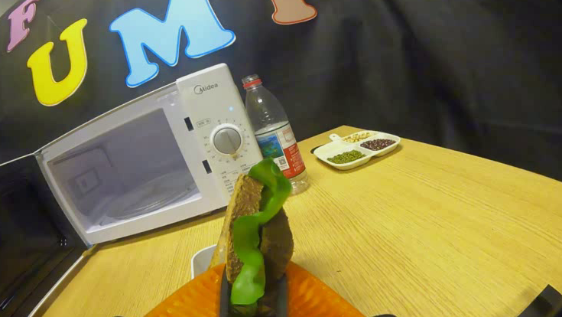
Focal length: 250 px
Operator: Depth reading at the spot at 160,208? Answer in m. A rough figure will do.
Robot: 0.38 m, roughly.
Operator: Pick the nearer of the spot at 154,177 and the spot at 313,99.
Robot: Should be the spot at 154,177.
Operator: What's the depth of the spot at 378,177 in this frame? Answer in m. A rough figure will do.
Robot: 0.37 m from the camera.
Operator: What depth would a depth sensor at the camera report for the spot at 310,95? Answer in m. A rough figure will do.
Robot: Estimated at 0.70 m.
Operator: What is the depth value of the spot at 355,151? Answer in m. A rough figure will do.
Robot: I'd say 0.48 m.
